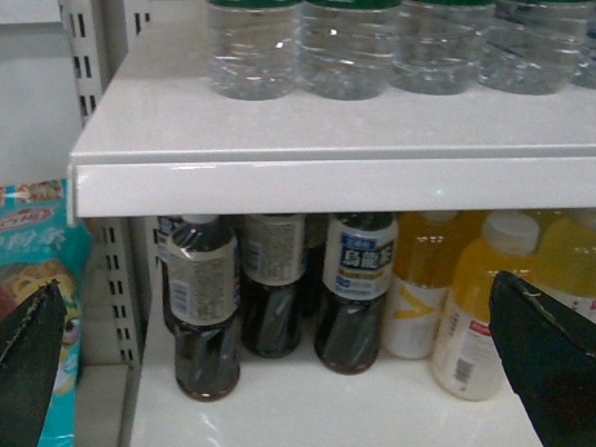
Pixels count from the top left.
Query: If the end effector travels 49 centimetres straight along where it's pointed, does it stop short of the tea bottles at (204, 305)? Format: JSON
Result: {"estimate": false}
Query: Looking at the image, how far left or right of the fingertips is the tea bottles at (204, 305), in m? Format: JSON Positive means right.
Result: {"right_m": -0.025}
